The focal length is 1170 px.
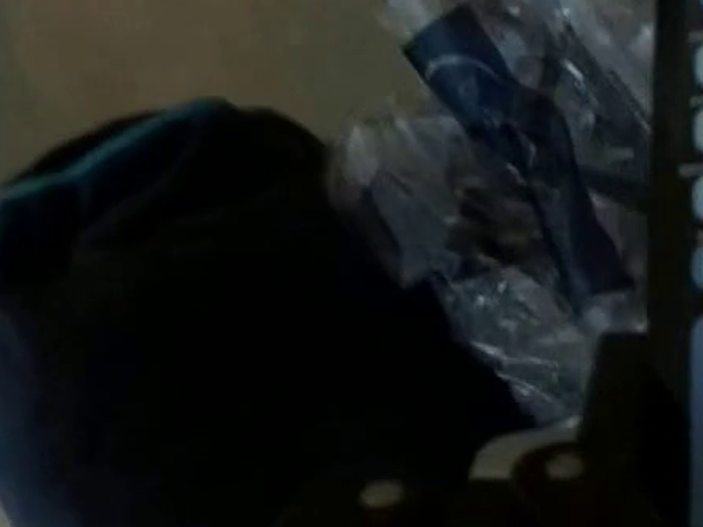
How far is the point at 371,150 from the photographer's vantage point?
0.411 m

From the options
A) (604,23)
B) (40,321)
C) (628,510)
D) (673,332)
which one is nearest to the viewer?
(628,510)

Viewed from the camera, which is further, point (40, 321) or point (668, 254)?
point (40, 321)

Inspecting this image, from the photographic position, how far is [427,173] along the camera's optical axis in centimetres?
40.9

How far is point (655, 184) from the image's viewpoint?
0.490 ft

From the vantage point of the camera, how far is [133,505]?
0.395 meters

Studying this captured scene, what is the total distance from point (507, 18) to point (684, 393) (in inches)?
9.98

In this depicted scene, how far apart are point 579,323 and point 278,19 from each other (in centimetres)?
104.7

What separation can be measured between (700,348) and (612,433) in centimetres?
1.8

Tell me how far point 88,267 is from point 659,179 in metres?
0.286

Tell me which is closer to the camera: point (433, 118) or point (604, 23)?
point (604, 23)

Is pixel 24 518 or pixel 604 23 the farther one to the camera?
pixel 24 518

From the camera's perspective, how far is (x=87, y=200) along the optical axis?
0.419 m

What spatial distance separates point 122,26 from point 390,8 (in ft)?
4.101

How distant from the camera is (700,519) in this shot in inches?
5.34

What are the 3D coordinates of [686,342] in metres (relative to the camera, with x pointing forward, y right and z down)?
(0.141, 0.041, 0.010)

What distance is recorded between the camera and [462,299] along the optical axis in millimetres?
396

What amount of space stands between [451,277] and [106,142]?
127 mm

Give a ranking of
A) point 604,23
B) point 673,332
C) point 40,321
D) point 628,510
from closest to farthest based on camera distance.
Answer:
point 628,510 → point 673,332 → point 604,23 → point 40,321

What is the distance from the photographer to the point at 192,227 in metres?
0.415

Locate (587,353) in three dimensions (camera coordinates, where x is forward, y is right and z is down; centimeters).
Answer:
(37.5, 7.6, 3.0)

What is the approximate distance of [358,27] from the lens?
4.197ft

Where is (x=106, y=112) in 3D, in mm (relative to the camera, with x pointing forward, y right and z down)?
(1682, -318, -204)
